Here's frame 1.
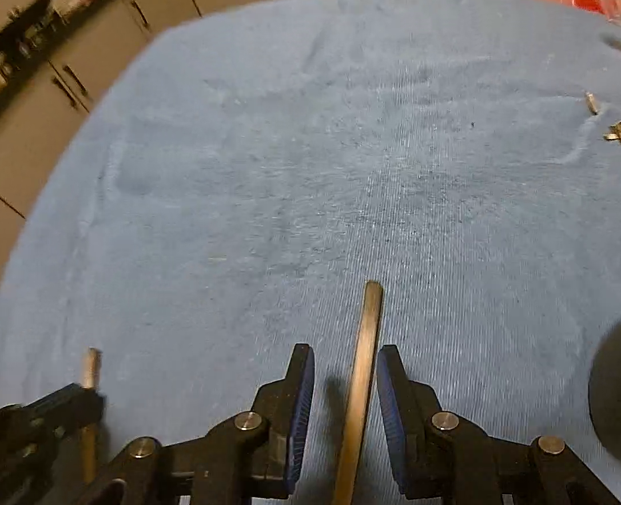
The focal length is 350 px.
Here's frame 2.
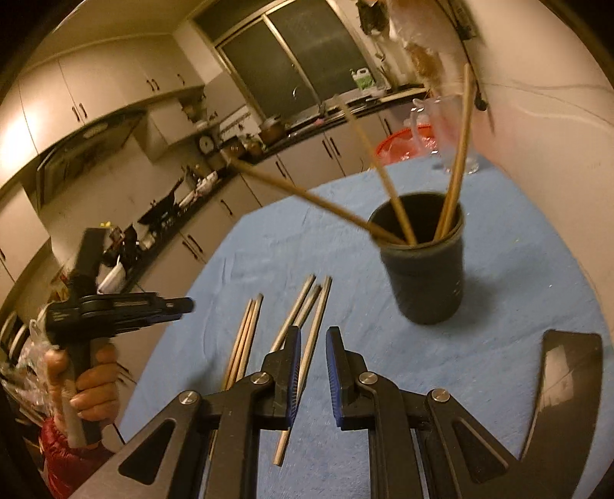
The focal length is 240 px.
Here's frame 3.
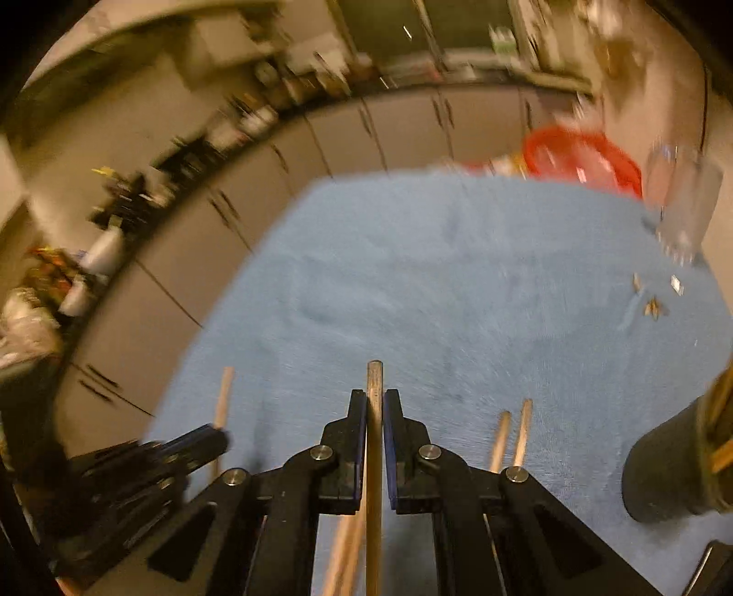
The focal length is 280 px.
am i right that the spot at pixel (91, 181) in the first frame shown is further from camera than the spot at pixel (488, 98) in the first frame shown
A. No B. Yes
B
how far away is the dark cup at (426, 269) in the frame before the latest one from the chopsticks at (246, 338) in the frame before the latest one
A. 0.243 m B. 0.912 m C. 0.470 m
A
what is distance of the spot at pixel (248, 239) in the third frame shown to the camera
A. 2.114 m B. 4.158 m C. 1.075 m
C
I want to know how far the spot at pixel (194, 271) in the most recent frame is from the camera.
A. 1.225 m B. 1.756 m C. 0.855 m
C
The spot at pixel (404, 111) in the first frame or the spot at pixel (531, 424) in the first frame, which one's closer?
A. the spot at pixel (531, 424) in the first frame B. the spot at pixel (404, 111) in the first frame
A
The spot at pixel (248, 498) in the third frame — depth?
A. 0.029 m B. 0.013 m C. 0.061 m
C
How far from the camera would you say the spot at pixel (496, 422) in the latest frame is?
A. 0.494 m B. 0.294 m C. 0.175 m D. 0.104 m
C
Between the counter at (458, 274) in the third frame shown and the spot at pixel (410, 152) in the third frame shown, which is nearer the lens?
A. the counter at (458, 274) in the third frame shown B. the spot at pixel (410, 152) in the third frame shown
A
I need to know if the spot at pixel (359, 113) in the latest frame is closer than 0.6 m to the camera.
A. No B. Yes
A
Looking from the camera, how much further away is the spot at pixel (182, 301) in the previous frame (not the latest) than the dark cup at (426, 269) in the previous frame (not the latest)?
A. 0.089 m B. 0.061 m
A
